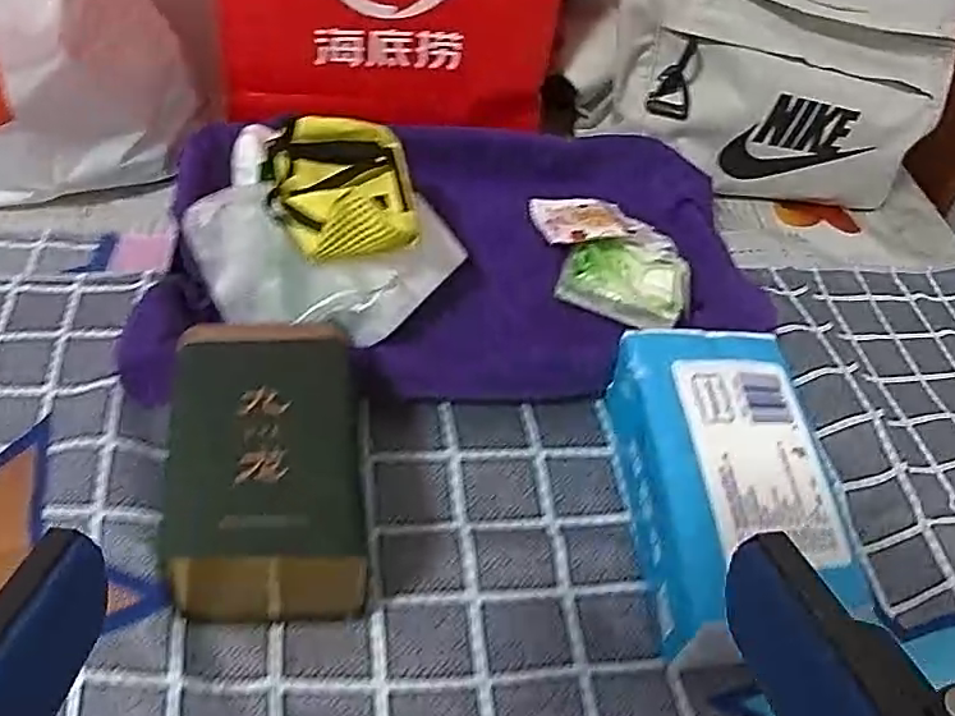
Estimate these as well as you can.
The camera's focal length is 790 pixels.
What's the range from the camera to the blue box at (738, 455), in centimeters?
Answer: 32.6 centimeters.
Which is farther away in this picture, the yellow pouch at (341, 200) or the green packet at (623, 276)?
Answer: The green packet.
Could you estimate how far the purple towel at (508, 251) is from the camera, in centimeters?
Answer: 49.6 centimeters.
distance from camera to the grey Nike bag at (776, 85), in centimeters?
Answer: 51.4 centimeters.
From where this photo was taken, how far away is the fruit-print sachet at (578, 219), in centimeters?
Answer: 48.0 centimeters.
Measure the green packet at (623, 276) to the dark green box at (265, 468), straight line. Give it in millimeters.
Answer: 251 millimeters.
